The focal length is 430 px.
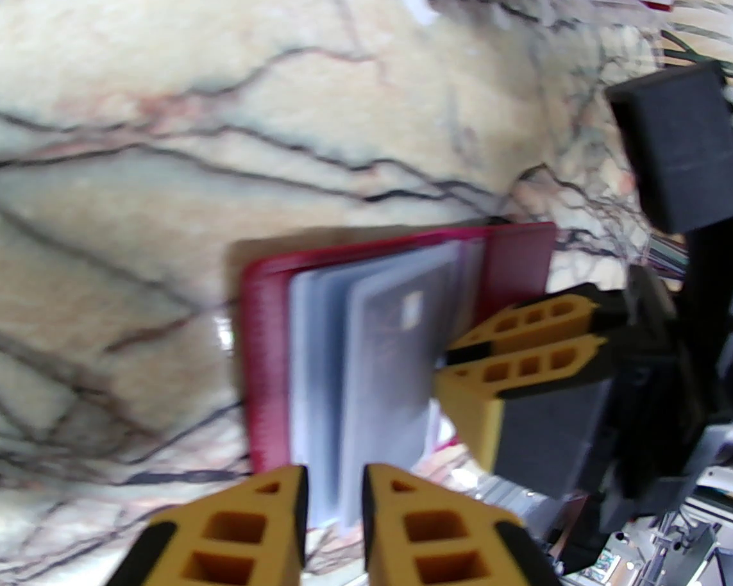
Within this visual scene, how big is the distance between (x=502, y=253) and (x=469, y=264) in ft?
0.076

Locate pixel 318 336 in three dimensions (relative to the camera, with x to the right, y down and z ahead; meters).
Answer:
(-0.013, 0.011, 0.112)

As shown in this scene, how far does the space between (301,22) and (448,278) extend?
93mm

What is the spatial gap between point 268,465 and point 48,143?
0.103 meters

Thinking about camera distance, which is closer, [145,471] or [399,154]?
[145,471]

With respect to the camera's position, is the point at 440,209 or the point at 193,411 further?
the point at 440,209

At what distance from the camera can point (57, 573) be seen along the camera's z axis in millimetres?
78

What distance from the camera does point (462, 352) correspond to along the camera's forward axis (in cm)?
15.7

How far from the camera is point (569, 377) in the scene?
112 millimetres

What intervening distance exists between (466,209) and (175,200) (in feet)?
0.349

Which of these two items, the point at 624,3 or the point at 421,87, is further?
the point at 624,3

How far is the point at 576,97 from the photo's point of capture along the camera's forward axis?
209 mm

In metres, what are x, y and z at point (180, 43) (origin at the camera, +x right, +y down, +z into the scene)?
(-0.038, -0.052, 0.072)

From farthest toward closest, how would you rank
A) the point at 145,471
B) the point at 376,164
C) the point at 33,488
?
the point at 376,164, the point at 145,471, the point at 33,488

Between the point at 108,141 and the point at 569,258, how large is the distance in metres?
0.256

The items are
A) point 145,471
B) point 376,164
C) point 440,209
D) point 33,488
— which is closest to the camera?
point 33,488

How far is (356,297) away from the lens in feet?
0.368

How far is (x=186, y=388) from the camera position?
3.84 inches

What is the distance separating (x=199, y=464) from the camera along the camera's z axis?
0.346 feet

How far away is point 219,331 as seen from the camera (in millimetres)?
99

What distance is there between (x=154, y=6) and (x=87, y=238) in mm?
51

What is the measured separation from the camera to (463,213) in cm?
15.4

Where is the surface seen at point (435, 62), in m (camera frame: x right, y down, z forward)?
(0.024, -0.074, 0.124)
